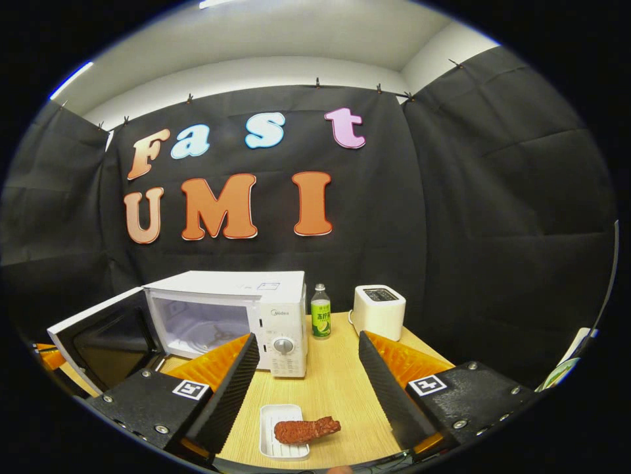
> hey which is further back, point (334, 170) or point (278, 280)
point (334, 170)
> Please identify which of point (301, 332) and point (368, 94) is nearest the camera.
point (301, 332)
> What's the range from the camera to point (466, 324)?
~0.669 m
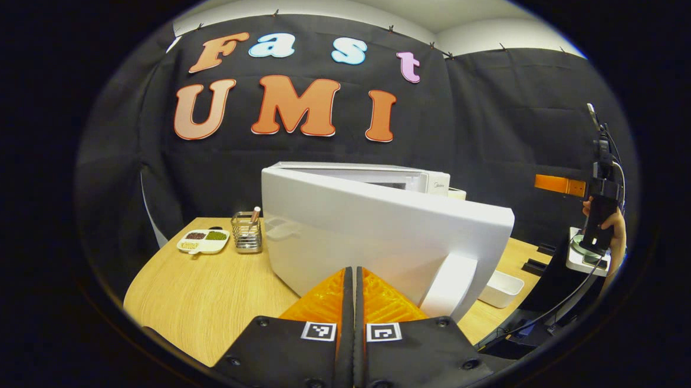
> hey which is further back, point (440, 251) or point (272, 109)
point (272, 109)
> Please identify which of point (279, 154) and point (473, 106) is nearest the camera.
point (279, 154)
> What's the range from the camera to point (399, 235)?
~0.126 m
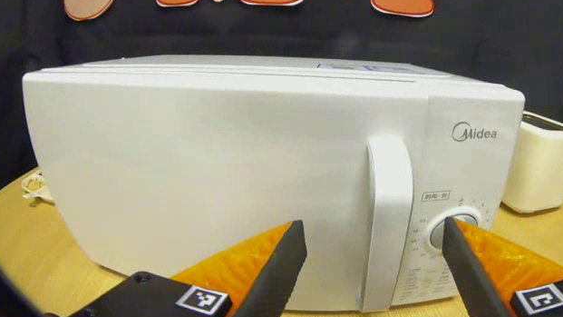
> hey which is further back, point (550, 14) or point (279, 88)
point (550, 14)
> Please identify which of point (562, 124) and point (267, 14) is nearest the camera.
point (562, 124)
> What's the range from the camera to point (435, 278)?
~0.185 m
